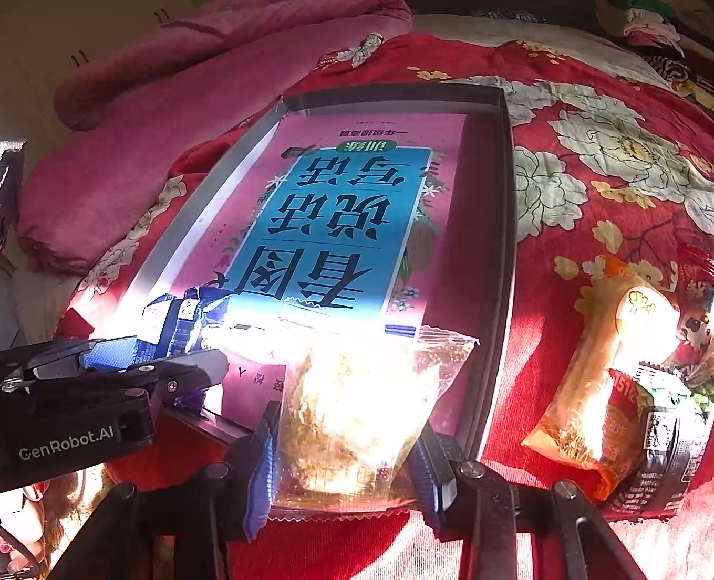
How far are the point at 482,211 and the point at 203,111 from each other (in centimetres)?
38.1

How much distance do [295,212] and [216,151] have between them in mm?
166

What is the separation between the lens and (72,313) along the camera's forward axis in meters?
0.248

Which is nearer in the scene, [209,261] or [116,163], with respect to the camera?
[209,261]

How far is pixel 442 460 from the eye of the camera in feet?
0.262

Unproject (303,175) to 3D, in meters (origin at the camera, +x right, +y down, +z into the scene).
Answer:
(-0.042, -0.095, 0.250)

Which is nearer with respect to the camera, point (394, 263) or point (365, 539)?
point (365, 539)

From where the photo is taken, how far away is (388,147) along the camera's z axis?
0.813 ft

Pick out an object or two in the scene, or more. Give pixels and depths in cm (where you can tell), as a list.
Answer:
- pink blanket [203, 91]: 36.8 cm
- red flowered quilt [612, 169]
- blue packet [176, 322]: 14.7 cm

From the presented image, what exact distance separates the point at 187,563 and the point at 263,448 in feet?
0.150

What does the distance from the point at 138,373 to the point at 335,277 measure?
112mm

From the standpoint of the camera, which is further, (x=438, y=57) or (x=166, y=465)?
(x=438, y=57)

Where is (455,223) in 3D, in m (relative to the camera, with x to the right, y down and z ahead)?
(0.058, -0.040, 0.182)

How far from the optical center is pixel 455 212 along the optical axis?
18.7 cm

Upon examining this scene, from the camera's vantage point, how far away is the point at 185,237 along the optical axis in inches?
8.91

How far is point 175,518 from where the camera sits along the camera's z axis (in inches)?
2.16

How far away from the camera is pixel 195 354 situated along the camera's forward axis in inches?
5.18

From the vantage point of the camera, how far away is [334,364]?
0.102 meters
